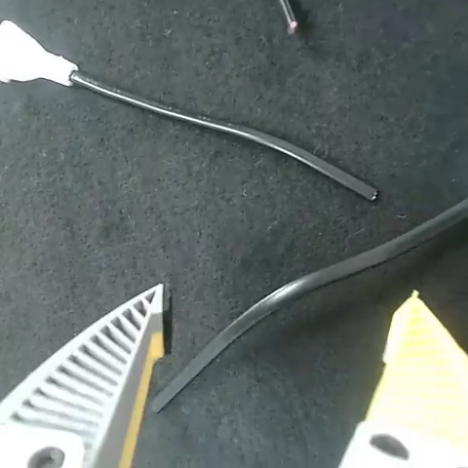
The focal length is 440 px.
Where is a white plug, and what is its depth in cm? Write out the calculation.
Position in the image: (16, 58)
Edges: (8, 81), (35, 40)
Size in the image = √((35 - 8)² + (81 - 40)²) = 49 px
True size ≈ 2.1 cm
Depth = focal length × true size / size in the image = 440 × 2.1 / 49 = 18.9 cm
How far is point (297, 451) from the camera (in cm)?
14.2
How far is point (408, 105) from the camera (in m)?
0.148
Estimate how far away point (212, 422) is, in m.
0.152
